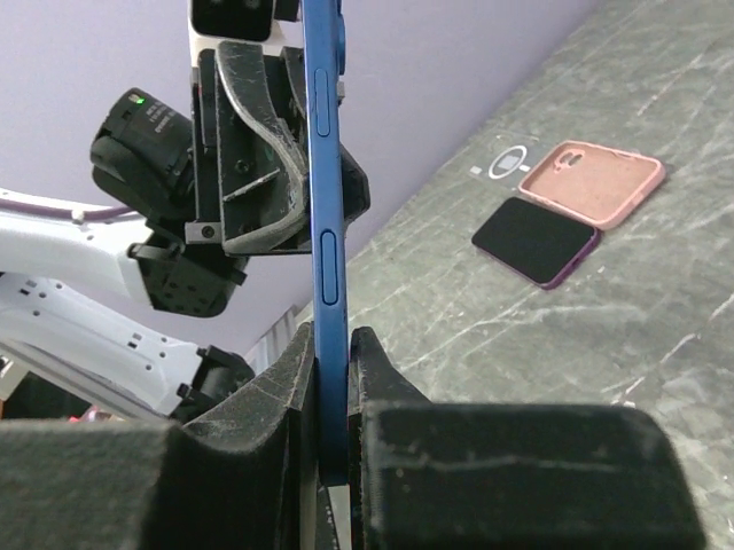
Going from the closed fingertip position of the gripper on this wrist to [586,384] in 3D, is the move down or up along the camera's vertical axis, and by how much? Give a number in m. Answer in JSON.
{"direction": "down", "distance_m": 0.060}

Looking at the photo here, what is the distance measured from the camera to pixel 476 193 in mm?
640

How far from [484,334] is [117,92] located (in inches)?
22.77

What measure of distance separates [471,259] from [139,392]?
370 millimetres

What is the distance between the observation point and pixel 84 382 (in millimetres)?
494

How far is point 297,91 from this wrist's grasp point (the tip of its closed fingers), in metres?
0.135

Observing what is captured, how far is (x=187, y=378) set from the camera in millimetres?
493

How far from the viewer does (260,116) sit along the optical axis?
0.699 feet

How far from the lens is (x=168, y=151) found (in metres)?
0.300

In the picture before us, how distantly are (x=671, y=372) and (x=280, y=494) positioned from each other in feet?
1.057

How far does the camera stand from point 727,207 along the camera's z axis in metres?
0.364

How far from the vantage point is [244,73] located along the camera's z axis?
0.746 ft

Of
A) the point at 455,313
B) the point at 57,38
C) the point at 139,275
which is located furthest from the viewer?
the point at 57,38

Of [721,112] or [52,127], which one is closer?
[721,112]

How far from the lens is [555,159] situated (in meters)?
0.556

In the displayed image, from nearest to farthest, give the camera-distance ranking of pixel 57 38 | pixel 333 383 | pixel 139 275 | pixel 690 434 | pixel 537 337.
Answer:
pixel 333 383 < pixel 690 434 < pixel 139 275 < pixel 537 337 < pixel 57 38

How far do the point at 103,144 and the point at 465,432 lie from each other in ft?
1.067

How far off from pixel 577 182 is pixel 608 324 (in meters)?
0.182

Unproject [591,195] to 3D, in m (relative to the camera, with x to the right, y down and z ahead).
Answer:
(0.213, -0.076, 0.474)

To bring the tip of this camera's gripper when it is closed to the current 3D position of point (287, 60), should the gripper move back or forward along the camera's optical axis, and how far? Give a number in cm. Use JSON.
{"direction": "forward", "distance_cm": 9.1}

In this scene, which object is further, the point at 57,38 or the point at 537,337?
the point at 57,38

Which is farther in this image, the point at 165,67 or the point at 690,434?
the point at 165,67

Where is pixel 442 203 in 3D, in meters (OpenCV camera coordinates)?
(0.104, -0.100, 0.693)

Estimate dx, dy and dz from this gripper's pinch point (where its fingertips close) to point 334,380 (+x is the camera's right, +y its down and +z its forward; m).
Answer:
(0.000, 0.006, -0.037)

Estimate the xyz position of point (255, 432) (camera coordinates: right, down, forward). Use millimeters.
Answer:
(-16, 23, 72)

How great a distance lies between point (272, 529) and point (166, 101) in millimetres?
723

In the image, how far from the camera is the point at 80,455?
32mm
